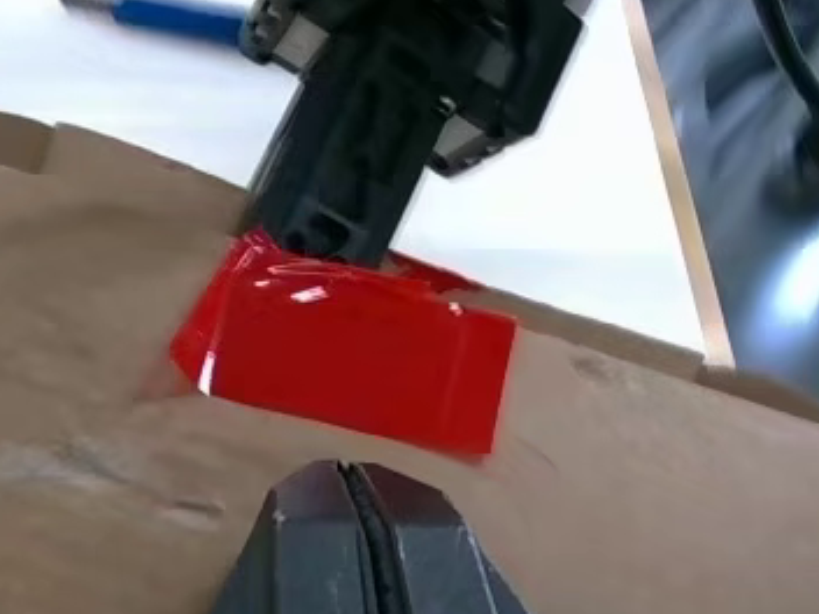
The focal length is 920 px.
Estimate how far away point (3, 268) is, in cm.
12.7
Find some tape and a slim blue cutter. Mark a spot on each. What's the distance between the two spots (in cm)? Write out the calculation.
Tape: at (340, 357), depth ≈ 12.6 cm
Slim blue cutter: at (168, 10), depth ≈ 35.0 cm
Gap across the image ≈ 16.1 cm
Depth gap = 35.0 - 12.6 = 22.4 cm
Distance = sqrt(gap across the image^2 + depth gap^2) = sqrt(16.1^2 + 22.4^2) = 27.6 cm
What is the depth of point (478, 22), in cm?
16.7
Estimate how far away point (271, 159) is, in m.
0.164
